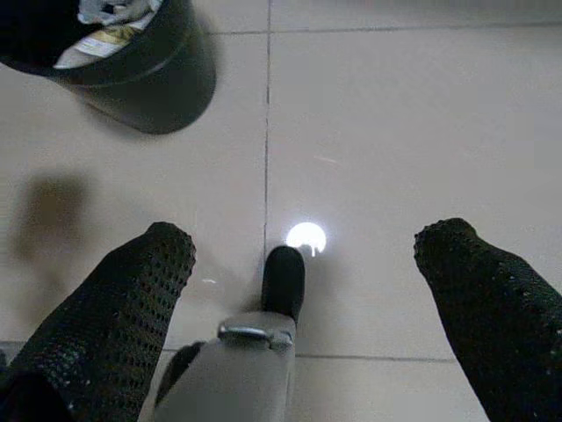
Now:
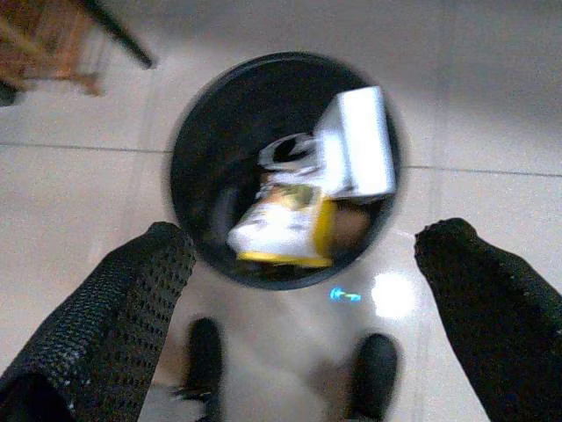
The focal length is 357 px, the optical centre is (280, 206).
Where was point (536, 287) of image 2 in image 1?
on the gripper
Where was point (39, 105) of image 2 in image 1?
out of view
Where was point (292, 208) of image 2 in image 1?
[110, 42]
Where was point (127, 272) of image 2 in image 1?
on the gripper
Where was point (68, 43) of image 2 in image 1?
out of view
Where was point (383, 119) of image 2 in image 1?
out of view
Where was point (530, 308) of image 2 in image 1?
on the gripper
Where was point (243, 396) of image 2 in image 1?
hidden
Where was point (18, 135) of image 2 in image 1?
out of view
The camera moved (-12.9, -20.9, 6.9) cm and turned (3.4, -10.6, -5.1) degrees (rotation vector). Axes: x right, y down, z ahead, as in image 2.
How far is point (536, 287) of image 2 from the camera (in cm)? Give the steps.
In image 1: it moves with the camera, so can't triangulate
Estimated depth ≈ 6.6 cm
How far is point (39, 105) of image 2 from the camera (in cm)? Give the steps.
In image 1: out of view, so can't triangulate
Estimated depth ≈ 81.5 cm
